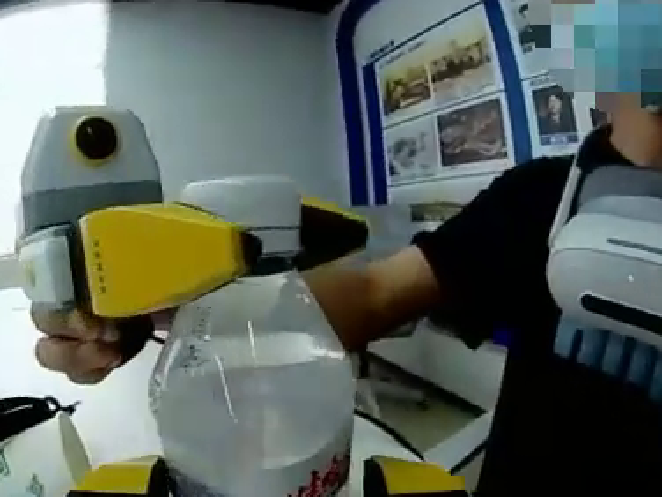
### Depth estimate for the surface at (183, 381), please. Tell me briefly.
Around 0.080 meters.

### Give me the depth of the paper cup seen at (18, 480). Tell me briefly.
0.111 meters from the camera.

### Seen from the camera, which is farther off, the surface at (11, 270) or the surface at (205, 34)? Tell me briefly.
Looks like the surface at (205, 34).

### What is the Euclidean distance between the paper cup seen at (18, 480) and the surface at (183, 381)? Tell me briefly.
Roughly 0.152 meters in a straight line.

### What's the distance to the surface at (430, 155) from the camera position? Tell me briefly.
About 1.833 meters.

